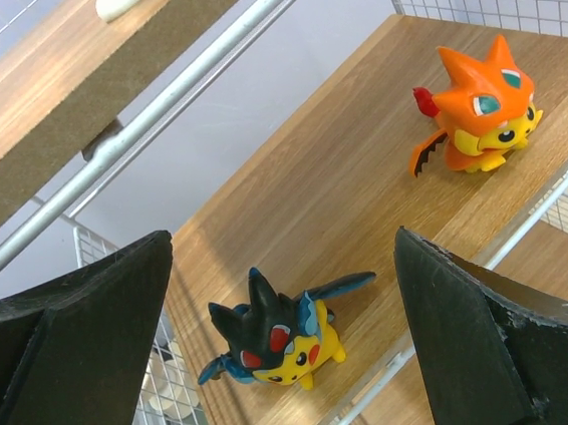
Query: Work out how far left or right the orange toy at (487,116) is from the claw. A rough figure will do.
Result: right: 4 inches
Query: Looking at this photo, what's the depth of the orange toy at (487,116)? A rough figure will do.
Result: 7 inches
